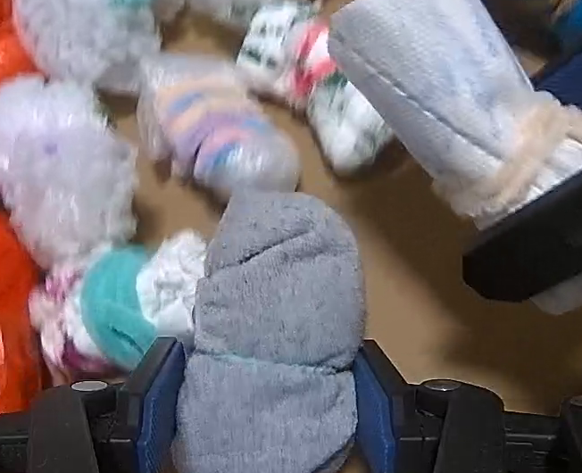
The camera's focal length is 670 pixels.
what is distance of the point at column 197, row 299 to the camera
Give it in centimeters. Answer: 13.8
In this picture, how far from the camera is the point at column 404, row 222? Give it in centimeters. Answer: 19.4
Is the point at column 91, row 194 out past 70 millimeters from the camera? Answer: yes
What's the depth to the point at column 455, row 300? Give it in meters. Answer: 0.184
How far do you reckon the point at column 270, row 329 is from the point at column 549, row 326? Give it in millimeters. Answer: 93
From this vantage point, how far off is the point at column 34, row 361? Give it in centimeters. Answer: 16.1
